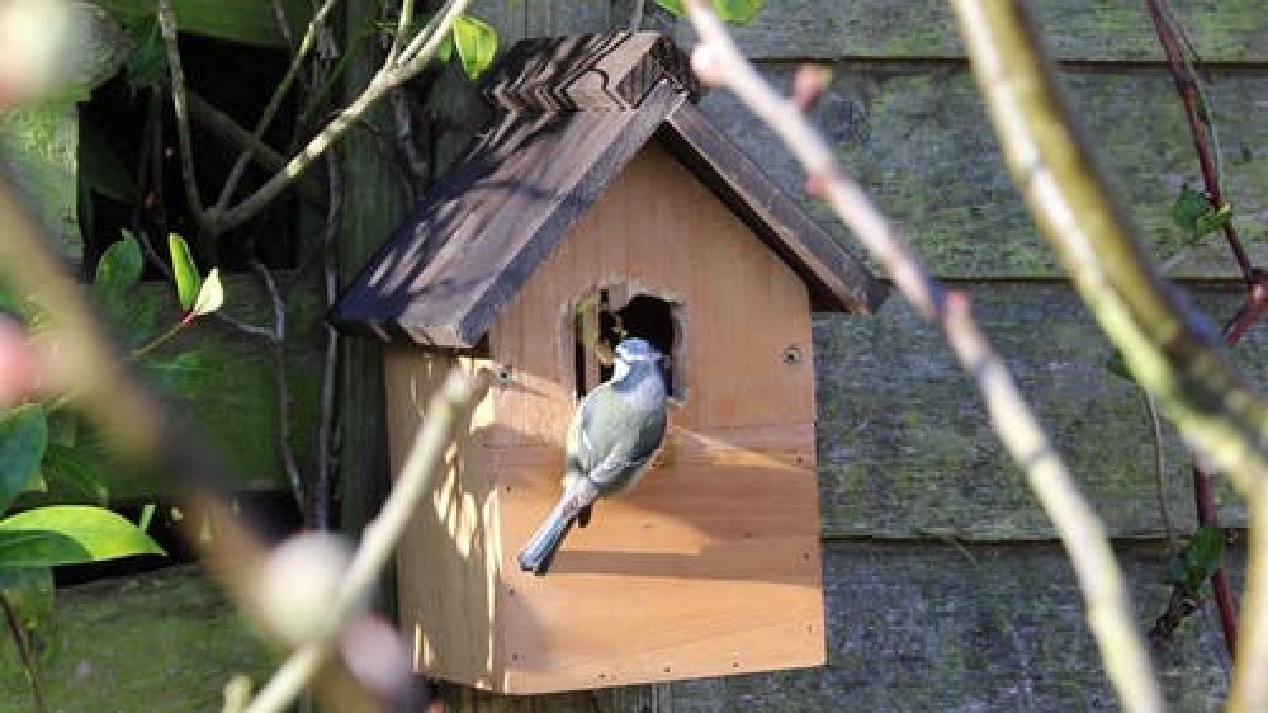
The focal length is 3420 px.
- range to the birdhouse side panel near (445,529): 1.53 m.
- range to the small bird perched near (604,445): 1.45 m.
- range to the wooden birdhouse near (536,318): 1.48 m.
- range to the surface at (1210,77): 1.82 m.
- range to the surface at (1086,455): 1.79 m.
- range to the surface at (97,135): 1.65 m.
